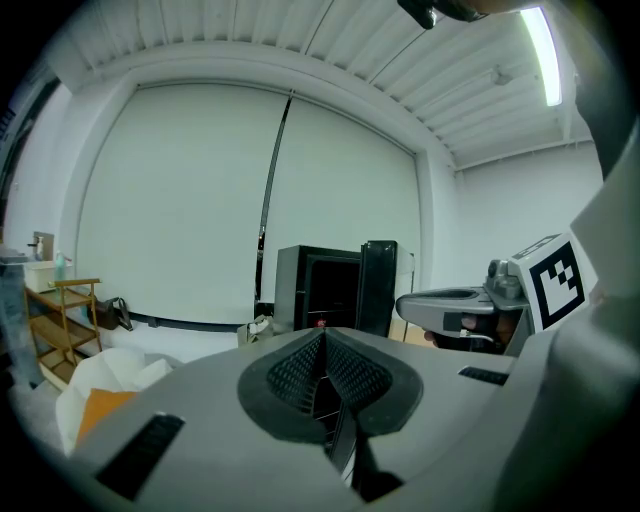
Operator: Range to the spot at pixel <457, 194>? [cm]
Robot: 185 centimetres.
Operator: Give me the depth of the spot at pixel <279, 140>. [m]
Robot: 1.01 metres.
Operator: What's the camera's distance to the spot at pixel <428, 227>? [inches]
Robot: 61 inches.
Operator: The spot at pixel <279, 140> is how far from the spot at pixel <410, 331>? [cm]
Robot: 189 centimetres.
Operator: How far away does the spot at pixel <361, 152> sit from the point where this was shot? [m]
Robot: 1.32 metres.
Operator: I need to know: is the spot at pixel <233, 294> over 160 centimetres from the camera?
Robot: No.
